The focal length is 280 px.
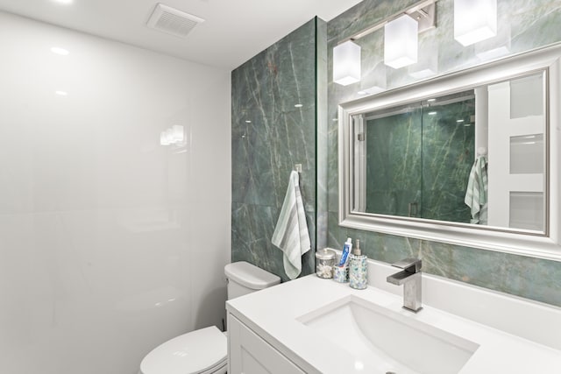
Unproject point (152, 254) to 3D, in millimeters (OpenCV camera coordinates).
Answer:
(-814, 431, 1771)

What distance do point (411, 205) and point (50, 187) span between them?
5.85 feet

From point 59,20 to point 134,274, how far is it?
144 cm

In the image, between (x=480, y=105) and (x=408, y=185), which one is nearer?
(x=480, y=105)

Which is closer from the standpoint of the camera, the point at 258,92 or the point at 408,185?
the point at 408,185

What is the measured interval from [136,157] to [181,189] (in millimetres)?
339

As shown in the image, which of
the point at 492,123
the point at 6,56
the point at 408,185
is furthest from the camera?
the point at 6,56

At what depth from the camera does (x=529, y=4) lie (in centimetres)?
84

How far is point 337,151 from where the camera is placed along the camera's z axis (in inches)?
55.5

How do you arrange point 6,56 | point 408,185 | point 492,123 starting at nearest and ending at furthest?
point 492,123 < point 408,185 < point 6,56

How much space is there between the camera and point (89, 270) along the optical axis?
1.57 meters

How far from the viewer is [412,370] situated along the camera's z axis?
907mm

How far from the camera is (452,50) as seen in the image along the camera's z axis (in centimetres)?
100

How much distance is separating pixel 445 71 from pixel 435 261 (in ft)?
2.31

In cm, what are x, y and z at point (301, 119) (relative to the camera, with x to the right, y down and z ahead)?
(11, -36, 148)

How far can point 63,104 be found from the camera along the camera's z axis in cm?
149

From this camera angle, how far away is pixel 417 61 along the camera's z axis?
43.0 inches

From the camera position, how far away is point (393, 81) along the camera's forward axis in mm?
1175

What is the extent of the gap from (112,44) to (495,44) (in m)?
1.87

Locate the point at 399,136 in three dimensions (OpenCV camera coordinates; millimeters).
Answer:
(503, -215, 1177)

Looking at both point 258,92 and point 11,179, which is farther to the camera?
point 258,92

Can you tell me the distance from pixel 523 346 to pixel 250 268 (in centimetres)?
134

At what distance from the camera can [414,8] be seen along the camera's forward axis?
3.48ft
